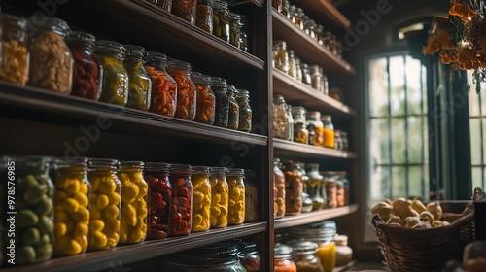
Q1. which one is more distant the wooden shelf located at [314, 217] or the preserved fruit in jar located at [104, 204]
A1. the wooden shelf

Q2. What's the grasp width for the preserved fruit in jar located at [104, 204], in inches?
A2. around 2.6in

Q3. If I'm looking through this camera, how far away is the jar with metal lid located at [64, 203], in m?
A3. around 1.610m

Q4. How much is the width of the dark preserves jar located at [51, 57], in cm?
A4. around 8.5cm

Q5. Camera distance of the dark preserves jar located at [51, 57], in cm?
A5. around 156.7cm

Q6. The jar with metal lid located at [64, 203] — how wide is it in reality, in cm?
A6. around 8.7cm

